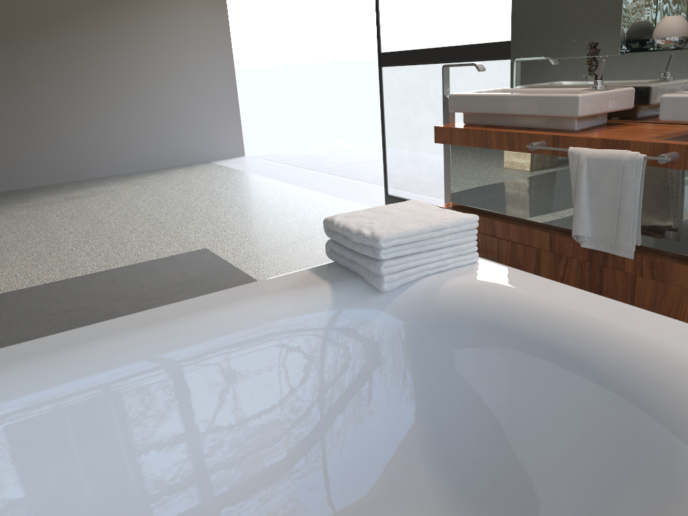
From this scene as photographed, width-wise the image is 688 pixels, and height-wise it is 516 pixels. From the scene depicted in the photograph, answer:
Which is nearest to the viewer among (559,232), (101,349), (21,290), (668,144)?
(101,349)

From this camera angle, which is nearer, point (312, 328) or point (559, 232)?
point (312, 328)

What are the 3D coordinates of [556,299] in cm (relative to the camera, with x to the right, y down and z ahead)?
(47, 10, 131)

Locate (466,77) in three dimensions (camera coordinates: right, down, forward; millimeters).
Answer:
(1179, -1677, 5726)

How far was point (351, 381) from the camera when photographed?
1.44m

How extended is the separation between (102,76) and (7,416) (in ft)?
20.2

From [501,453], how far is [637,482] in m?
0.33

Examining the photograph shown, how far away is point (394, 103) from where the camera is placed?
22.0ft

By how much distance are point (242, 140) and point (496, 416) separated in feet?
21.8

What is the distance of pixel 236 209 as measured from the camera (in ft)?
15.4

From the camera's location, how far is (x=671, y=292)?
81.0 inches

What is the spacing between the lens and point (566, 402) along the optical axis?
1.19m

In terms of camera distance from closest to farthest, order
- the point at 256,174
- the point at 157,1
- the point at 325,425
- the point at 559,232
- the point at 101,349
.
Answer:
1. the point at 101,349
2. the point at 325,425
3. the point at 559,232
4. the point at 256,174
5. the point at 157,1

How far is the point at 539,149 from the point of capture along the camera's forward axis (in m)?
2.40

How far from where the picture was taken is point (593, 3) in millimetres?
2550

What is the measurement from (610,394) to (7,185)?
6614 millimetres

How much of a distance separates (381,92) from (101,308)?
236 cm

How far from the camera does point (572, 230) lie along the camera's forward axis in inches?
95.1

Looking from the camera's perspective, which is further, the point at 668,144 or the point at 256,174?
the point at 256,174

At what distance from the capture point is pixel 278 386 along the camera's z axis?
1386 millimetres

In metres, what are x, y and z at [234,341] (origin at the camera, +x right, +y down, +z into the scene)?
(-0.25, 0.20, 1.35)

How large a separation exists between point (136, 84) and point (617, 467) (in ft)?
22.0

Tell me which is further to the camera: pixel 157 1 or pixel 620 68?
pixel 157 1
